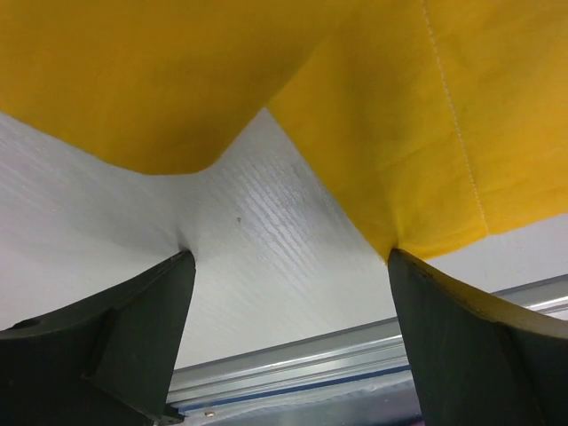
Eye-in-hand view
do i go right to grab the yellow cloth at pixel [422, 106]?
Yes.
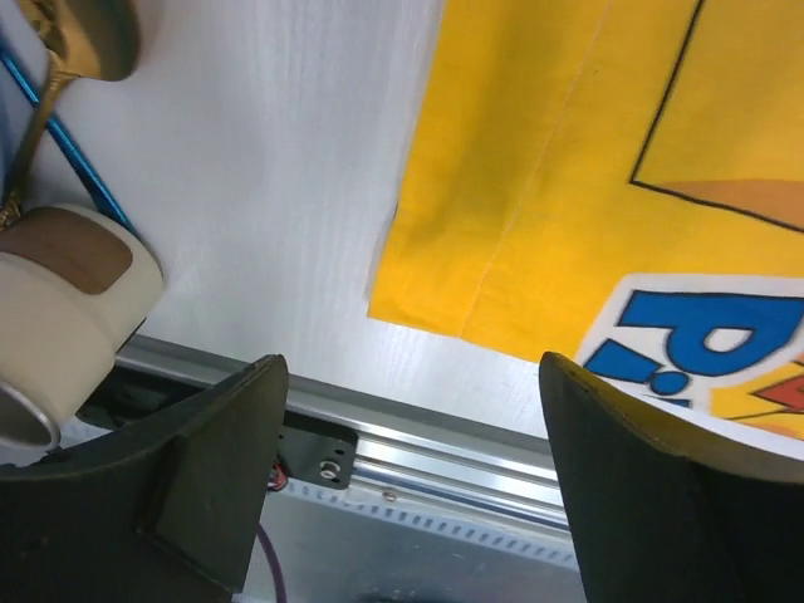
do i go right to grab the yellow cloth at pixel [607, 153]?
Yes.
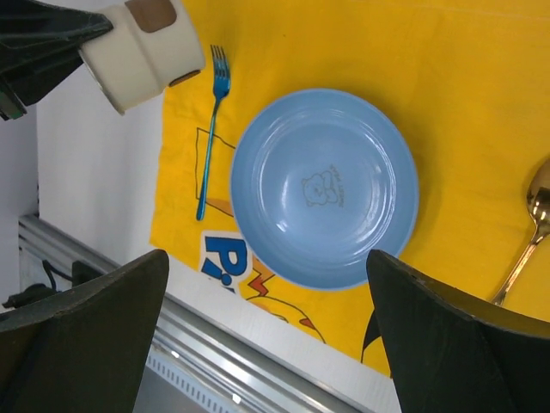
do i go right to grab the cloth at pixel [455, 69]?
Yes.
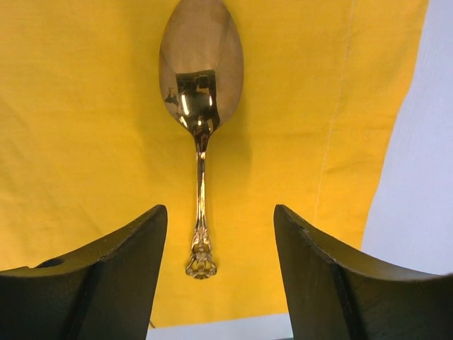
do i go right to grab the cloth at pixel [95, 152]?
No.
